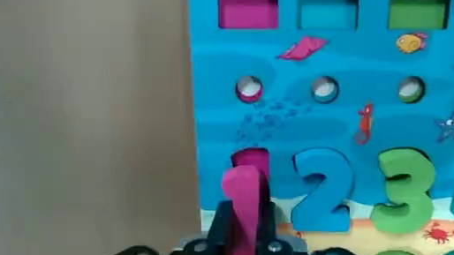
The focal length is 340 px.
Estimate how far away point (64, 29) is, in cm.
15.6
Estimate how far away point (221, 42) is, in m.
0.154
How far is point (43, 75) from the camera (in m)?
0.161
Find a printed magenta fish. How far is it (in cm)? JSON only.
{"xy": [301, 50], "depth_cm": 15.4}
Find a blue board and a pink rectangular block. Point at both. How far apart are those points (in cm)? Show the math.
Blue board: at (330, 4), depth ~ 15.2 cm
Pink rectangular block: at (252, 11), depth ~ 15.3 cm
Offset in the image plane ~ 3.5 cm
Depth offset = 15.3 - 15.2 = 0.1 cm
Straight-line distance = sqrt(offset in the image plane**2 + depth offset**2) = sqrt(3.5**2 + 0.1**2) = 3.5 cm
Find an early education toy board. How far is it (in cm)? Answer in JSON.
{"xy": [380, 86], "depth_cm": 15.7}
